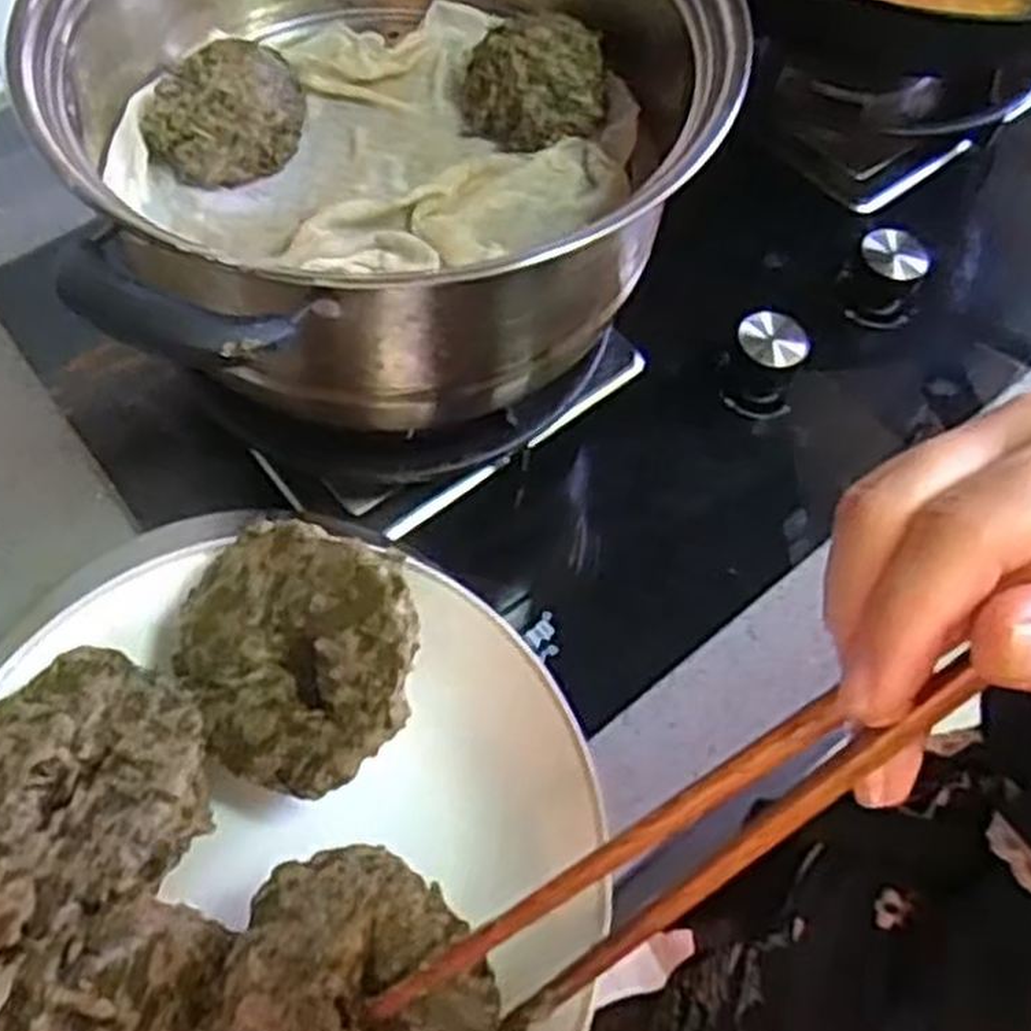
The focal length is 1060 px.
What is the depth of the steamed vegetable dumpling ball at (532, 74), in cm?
51.6
